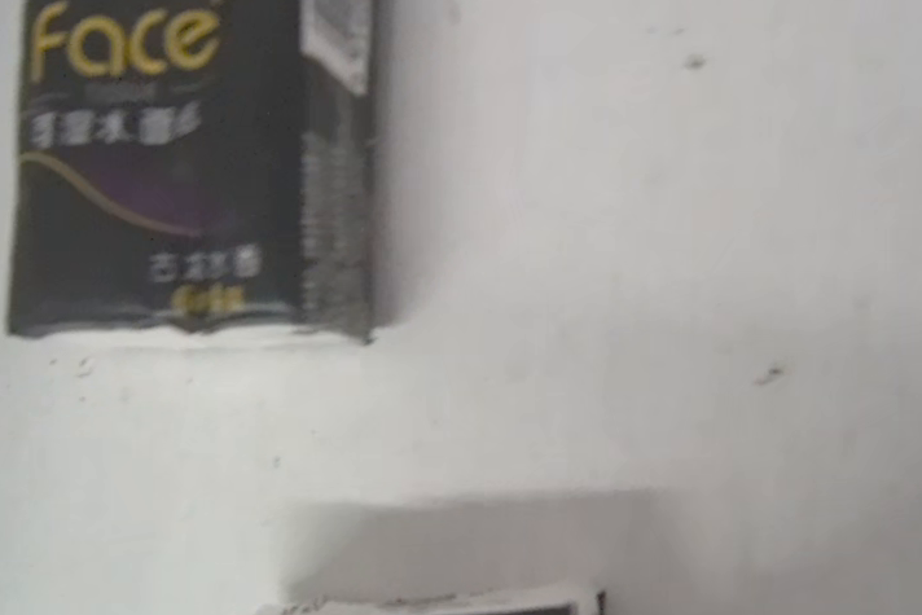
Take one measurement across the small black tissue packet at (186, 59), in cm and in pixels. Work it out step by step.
Actual span ≈ 4.5 cm
Edges: (23, 55), (373, 64)
Span in the image = √((373 − 23)² + (64 − 55)²) = 350 px
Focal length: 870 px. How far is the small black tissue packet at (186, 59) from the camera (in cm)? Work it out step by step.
Distance from the camera = focal length × actual span ÷ span in the image = 870 × 4.5 ÷ 350 = 11.2 cm
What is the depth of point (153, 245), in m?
0.104
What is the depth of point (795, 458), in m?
0.104
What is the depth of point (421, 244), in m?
0.118
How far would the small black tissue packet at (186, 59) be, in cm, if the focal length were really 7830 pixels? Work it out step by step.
Distance from the camera = focal length × actual span ÷ span in the image = 7830 × 4.5 ÷ 350 = 100.7 cm
